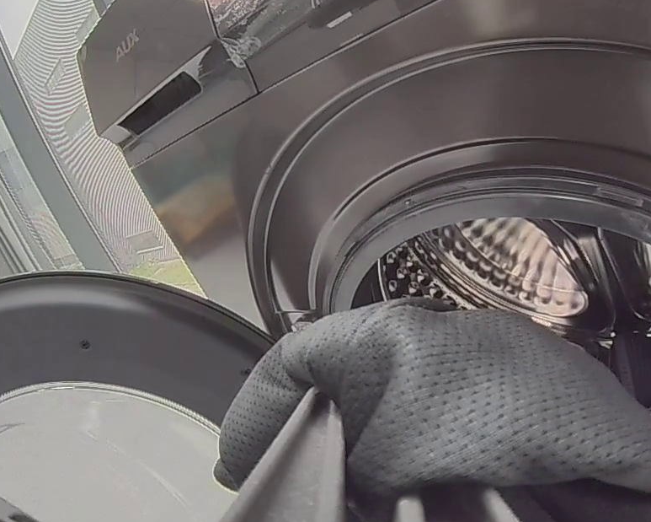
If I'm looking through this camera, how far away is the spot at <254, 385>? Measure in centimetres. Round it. Around 11 cm.
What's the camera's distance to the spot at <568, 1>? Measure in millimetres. Around 131 mm.
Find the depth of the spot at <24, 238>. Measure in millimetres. Around 2900 mm.
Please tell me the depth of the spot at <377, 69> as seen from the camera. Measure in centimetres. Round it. Around 20 cm.
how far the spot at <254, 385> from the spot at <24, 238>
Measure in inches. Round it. Around 140 in.
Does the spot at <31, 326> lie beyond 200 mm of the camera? Yes.
